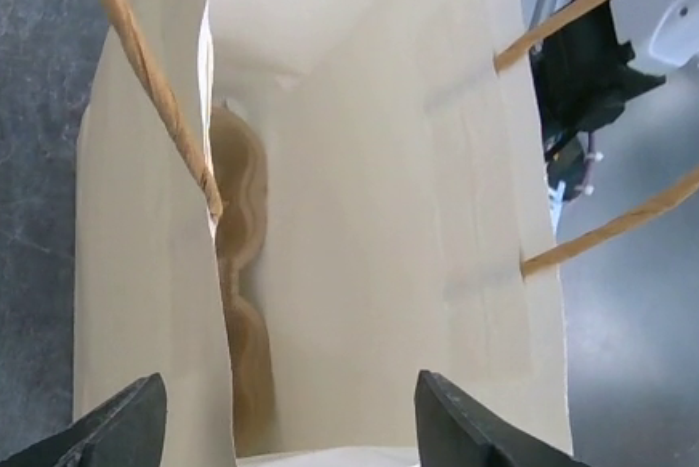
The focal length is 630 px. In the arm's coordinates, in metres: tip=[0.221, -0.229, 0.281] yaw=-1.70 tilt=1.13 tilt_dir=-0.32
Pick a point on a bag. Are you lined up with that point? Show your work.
Bag: pixel (391, 212)
Where the gripper would land if it went straight down: (130, 424)
Gap right in the picture ~ 0.093 m
Gap up in the picture ~ 0.094 m
Picture right, in the arm's axes = (cos(yaw), sin(yaw)) = (cos(-1.70), sin(-1.70)) = (-0.129, -0.992)
Picture up, in the arm's axes = (-sin(yaw), cos(yaw)) = (0.992, -0.129)
Move = gap right * picture right + gap up * picture up = 0.093 * (-0.129, -0.992) + 0.094 * (0.992, -0.129) = (0.081, -0.104) m
Target = tip + move = (0.221, -0.229) + (0.081, -0.104) = (0.302, -0.333) m
Distance to move = sqrt(0.081**2 + (-0.104)**2) = 0.132 m
Lined up (within 0.02 m)? 0.132 >= 0.02, so no
